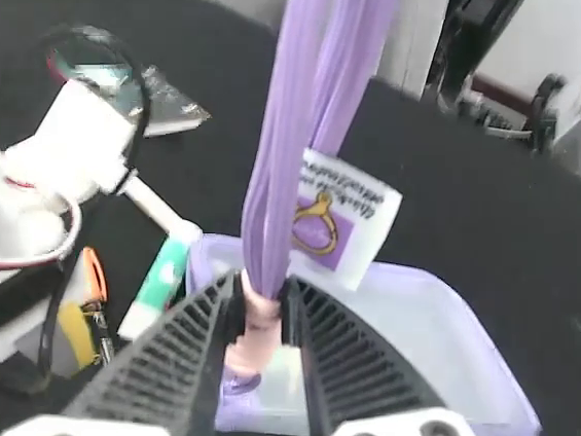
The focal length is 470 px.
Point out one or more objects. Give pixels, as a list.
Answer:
- white tag [345, 218]

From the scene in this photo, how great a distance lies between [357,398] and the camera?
88 mm

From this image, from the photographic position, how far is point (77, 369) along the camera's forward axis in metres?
0.270

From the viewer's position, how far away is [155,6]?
456 millimetres

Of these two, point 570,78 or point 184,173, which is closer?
point 184,173

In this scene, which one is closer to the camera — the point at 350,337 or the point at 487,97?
the point at 350,337

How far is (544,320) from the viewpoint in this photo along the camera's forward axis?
361 mm

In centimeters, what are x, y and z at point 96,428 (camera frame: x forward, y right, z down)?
(7.6, -3.2, 3.4)

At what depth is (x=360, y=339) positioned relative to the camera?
4.01 inches

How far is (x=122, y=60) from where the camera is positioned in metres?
0.409

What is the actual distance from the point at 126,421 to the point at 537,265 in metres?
0.386

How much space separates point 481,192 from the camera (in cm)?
42.0

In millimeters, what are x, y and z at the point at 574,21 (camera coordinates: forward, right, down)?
(1334, 816, -566)

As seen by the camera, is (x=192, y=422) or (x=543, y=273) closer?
(x=192, y=422)

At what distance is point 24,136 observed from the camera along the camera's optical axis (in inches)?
13.58

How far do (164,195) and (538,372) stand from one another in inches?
11.78

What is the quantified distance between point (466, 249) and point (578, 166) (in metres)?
0.993

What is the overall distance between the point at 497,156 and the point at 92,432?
451 mm
